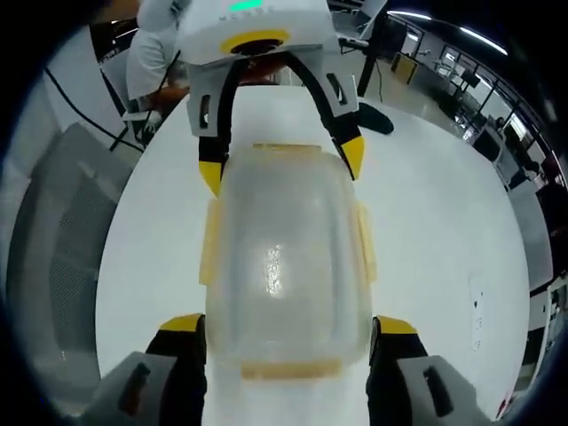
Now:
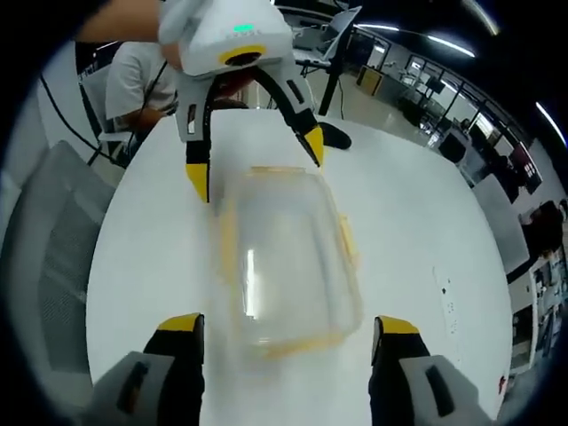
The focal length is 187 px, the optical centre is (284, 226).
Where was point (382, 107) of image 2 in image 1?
[417, 96]
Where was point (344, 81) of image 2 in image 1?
[381, 65]
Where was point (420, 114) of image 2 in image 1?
[455, 107]
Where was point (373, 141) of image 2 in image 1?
[412, 128]
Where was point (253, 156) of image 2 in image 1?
[286, 135]
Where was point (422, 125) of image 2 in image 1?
[457, 118]
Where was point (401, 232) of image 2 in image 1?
[443, 234]
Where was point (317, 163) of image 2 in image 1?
moved
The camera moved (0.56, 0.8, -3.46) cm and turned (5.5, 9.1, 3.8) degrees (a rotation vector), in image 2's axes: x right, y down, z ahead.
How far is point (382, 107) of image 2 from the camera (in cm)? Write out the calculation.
In image 1: (417, 96)
Lens distortion: too large to triangulate
Estimated depth: about 293.9 cm
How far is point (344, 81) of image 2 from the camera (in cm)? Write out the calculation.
In image 1: (381, 65)
Lens distortion: too large to triangulate
Estimated depth: about 353.2 cm
